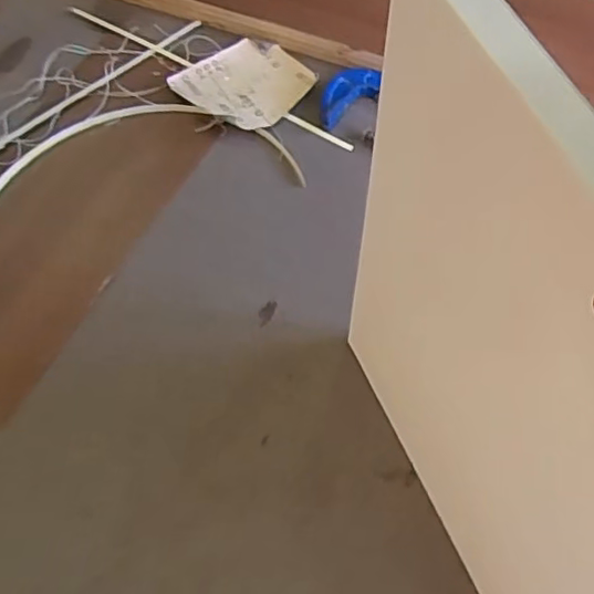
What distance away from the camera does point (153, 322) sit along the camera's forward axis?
65.8 centimetres

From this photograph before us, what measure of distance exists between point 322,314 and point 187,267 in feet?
0.523

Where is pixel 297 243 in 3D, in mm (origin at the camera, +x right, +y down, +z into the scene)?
(2, -60, 705)

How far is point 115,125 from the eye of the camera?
2.564 feet

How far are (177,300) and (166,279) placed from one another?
29 mm

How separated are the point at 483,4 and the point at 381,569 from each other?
47.1 cm

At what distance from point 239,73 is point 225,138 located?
4.16 inches

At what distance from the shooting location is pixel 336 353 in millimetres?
634

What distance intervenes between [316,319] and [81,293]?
0.261 meters

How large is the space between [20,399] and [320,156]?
415 millimetres

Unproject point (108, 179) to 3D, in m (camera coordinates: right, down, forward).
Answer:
(-0.216, -0.137, 0.756)

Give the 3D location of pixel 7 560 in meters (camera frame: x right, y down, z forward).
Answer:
(-0.254, 0.235, 0.583)

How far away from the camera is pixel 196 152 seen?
75.5 cm

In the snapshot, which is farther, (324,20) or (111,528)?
(324,20)

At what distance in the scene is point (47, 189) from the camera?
0.751 m

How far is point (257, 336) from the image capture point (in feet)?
2.128

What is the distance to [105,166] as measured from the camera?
2.496 ft

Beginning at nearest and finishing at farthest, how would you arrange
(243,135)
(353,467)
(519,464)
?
(519,464)
(353,467)
(243,135)

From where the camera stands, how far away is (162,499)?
59.1 centimetres

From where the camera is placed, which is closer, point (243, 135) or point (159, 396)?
point (159, 396)

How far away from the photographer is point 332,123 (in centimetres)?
75.8

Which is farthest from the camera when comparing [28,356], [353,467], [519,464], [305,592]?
[28,356]
